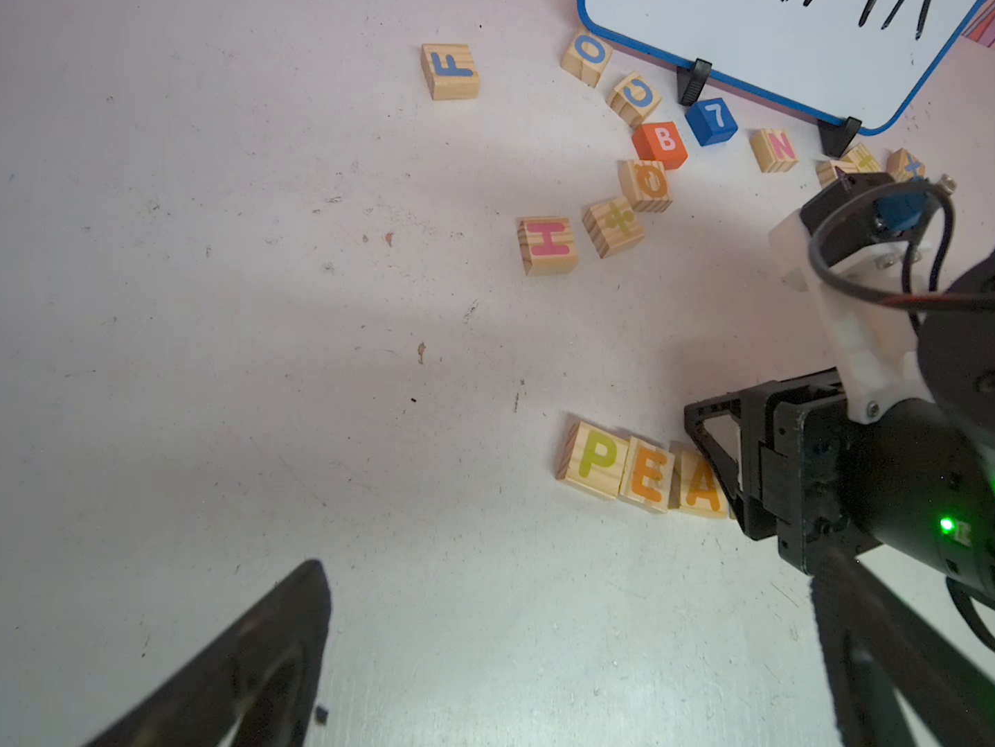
When the block at (446, 58) is moved to the blue cube at (710, 118), does it go right or left in the photo?
Answer:
Right.
For grasp planning: is the width of the block at (446, 58) less than 7 centimeters?
Answer:
Yes.
